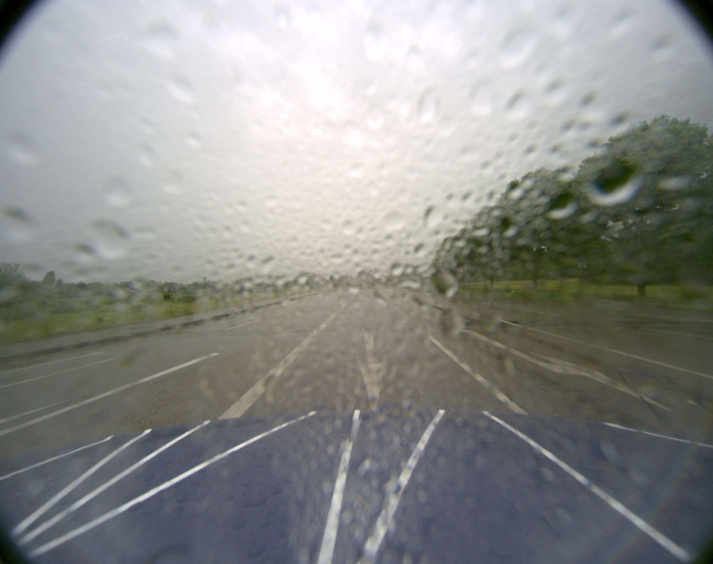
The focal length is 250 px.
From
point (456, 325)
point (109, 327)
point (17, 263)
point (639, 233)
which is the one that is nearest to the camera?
point (456, 325)

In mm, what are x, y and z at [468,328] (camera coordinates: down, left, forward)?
(1484, -3734, 8466)

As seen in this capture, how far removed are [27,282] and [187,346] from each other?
129 feet

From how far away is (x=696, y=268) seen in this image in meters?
35.3

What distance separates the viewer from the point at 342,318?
39.2 ft

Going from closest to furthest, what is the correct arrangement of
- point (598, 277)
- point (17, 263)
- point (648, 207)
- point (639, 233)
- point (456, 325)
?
1. point (456, 325)
2. point (648, 207)
3. point (639, 233)
4. point (17, 263)
5. point (598, 277)

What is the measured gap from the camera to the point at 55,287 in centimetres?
3099

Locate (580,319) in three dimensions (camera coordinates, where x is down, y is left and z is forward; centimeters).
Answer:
(139, -897, 1010)

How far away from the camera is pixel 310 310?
1655cm

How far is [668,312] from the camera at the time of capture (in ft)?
37.1

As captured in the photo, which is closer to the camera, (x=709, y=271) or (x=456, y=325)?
(x=456, y=325)

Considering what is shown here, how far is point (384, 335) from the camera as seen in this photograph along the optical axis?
789cm

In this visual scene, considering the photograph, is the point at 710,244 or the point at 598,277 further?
the point at 598,277

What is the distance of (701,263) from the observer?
35.4 m

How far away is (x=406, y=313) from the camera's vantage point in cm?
1303

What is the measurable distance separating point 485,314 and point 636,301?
1129cm

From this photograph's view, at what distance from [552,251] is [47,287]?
5642 cm

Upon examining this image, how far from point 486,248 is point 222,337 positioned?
28.4 metres

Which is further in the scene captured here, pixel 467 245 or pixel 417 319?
pixel 467 245

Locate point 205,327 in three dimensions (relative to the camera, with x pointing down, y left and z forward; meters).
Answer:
(1.94, 7.03, 11.55)

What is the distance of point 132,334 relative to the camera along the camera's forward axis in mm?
9768

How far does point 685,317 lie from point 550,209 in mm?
10659

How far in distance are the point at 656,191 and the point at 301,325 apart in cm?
1956
